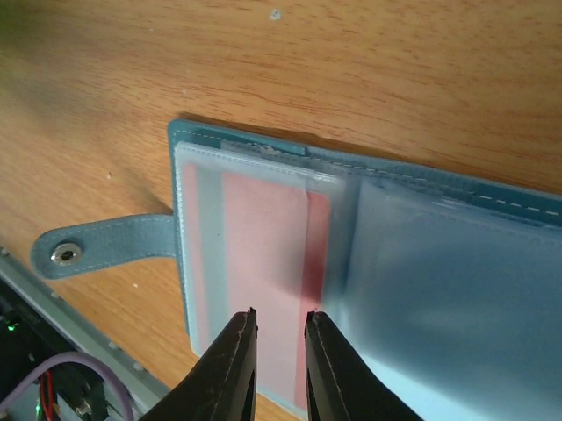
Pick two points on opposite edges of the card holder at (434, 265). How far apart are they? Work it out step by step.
True span ≈ 15.1 cm
Edges: (50, 231), (556, 329)
Apparent span = √((556 − 50)² + (329 − 231)²) = 515 px
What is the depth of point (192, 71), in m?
0.12
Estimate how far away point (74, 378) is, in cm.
26.8
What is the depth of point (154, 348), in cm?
20.0
